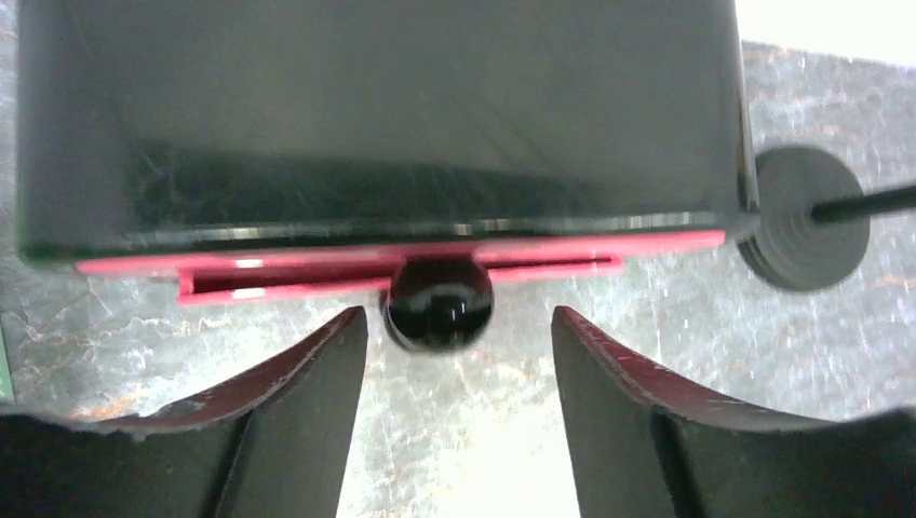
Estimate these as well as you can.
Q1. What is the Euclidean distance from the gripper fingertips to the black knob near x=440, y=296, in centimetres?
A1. about 2.6cm

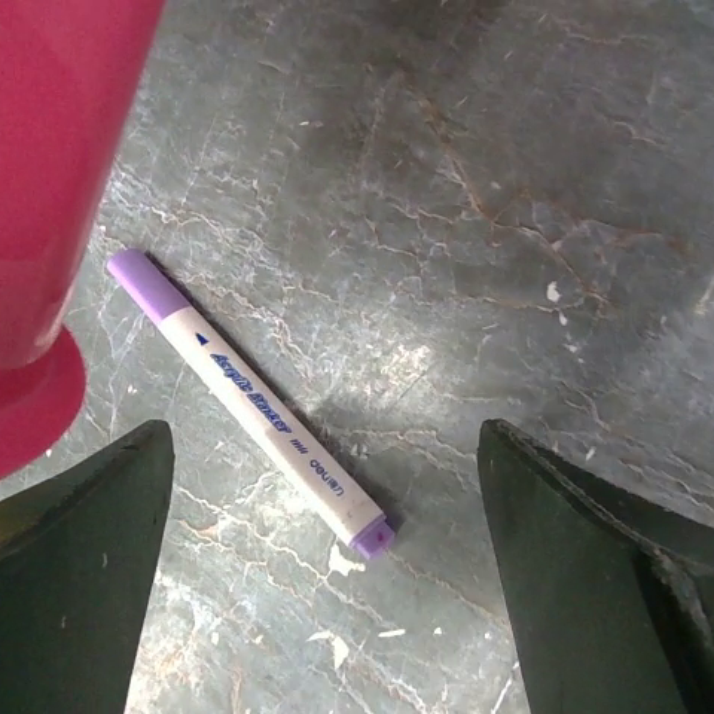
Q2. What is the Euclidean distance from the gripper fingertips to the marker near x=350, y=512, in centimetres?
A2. about 2.9cm

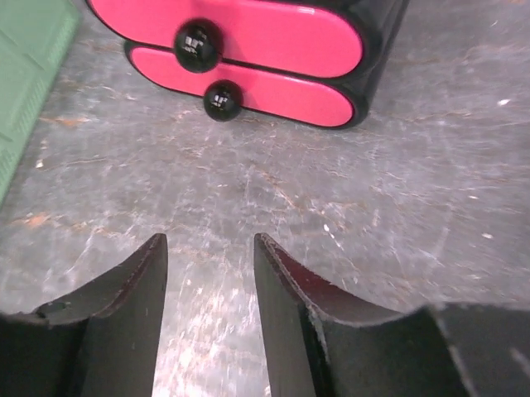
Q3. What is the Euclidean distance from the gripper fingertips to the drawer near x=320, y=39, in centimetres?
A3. about 11.9cm

